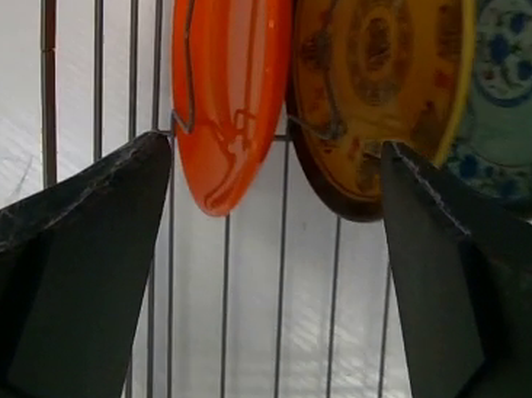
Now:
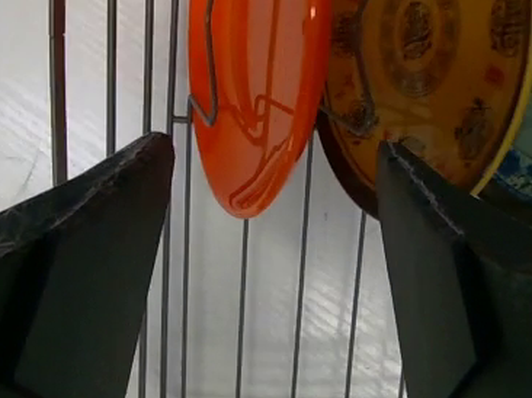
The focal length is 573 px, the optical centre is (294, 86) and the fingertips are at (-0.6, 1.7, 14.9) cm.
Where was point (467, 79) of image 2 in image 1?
[420, 84]
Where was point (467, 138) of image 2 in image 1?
[420, 138]
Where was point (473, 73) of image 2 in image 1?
[424, 79]
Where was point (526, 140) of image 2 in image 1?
[482, 143]
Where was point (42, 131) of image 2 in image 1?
[33, 146]
